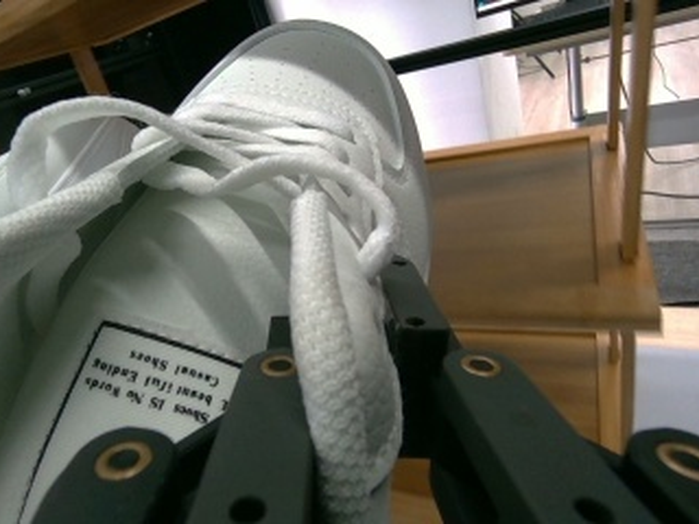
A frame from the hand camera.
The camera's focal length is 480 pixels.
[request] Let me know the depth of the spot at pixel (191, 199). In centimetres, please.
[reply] About 12.0 cm.
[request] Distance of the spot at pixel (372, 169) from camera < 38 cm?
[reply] Yes.
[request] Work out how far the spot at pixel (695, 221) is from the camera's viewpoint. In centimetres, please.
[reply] About 169.2 cm.
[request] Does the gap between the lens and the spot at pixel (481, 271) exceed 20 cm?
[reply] Yes.
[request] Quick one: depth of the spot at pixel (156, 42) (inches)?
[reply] About 59.2 in.
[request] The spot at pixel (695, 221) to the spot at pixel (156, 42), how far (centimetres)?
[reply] About 190.0 cm.
